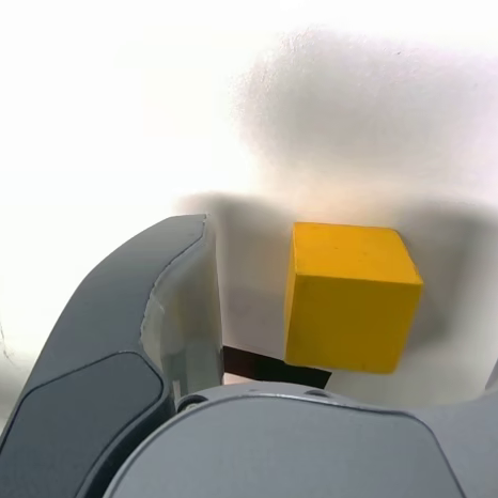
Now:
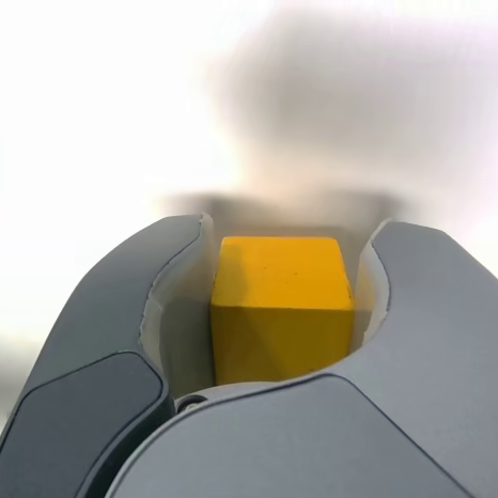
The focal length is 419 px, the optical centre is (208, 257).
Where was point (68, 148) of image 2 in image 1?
[120, 195]
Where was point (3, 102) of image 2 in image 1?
[64, 154]
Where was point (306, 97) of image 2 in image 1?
[340, 157]
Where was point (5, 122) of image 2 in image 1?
[65, 172]
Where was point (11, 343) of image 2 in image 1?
hidden
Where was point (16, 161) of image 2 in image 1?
[71, 206]
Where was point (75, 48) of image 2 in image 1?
[132, 111]
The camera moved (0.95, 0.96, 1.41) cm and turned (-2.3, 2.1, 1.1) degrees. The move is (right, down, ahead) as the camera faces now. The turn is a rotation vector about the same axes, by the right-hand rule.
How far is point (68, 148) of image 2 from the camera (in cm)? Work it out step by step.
Match in image 1: (120, 195)
Lens distortion: small
With the camera's turn undone = (120, 195) rotated by (2.3, -2.1, -1.1) degrees = (102, 179)
Shift in x = 102 - 68 = 34 px
Pixels from centre = 102 - 208 = -106 px
Depth = (focal length * move right - pixels from centre * move ahead) / shift = (419 * 0.95 - (-106) * 1.41) / 34 = (398.05 - (-149.46)) / 34 = 547.51 / 34 = 16.1 cm
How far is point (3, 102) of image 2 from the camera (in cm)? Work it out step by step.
Match in image 1: (64, 154)
Lens distortion: small
With the camera's turn undone = (64, 154) rotated by (2.3, -2.1, -1.1) degrees = (43, 137)
Shift in x = 43 - 3 = 40 px
Pixels from centre = 43 - 208 = -165 px
Depth = (focal length * move right - pixels from centre * move ahead) / shift = (419 * 0.95 - (-165) * 1.41) / 40 = (398.05 - (-232.65)) / 40 = 630.7 / 40 = 15.8 cm
